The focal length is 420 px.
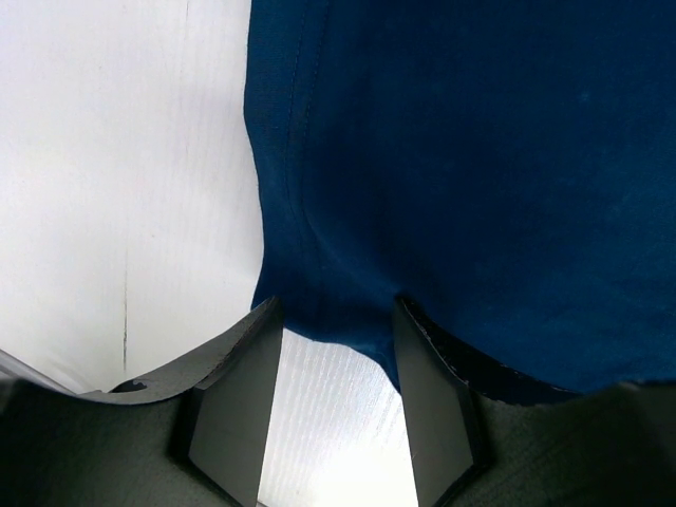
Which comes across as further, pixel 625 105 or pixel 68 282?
pixel 68 282

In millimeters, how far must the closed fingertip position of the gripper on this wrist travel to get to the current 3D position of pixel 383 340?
26

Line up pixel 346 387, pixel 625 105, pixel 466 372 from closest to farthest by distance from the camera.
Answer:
pixel 466 372 < pixel 625 105 < pixel 346 387

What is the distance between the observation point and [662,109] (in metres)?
0.102

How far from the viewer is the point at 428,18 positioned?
0.113 m

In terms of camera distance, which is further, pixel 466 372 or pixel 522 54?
pixel 522 54

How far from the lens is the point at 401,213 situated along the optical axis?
138 mm

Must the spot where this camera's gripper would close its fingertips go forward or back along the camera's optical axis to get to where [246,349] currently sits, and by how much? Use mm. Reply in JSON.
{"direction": "back", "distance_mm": 51}

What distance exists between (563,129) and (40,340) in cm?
29.0

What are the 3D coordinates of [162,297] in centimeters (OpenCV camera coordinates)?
(-8.1, 1.6, 19.8)

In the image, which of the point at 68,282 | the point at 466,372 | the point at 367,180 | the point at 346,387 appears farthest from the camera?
the point at 68,282

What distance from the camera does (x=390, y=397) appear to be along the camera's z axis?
0.171 meters

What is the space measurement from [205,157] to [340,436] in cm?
13.5

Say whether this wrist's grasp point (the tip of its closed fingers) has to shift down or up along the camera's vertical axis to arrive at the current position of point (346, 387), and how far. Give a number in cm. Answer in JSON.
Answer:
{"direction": "down", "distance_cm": 3.6}

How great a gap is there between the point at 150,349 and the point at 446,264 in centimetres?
15.9

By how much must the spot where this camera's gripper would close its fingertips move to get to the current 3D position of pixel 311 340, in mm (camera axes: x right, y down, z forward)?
(-8, 15, 26)

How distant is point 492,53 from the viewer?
0.363ft

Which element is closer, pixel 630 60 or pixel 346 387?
pixel 630 60

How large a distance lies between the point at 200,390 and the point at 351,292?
0.299 ft

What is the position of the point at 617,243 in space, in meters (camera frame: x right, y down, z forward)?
(0.083, -0.006, 0.118)

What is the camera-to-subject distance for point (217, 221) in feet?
0.555

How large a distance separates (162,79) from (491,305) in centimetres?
14.4

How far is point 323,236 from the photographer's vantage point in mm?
149

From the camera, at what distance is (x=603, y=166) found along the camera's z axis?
111mm

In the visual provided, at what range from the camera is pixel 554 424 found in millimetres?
43

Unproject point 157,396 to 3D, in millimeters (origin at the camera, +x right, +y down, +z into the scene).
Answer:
(-28, 21, 66)
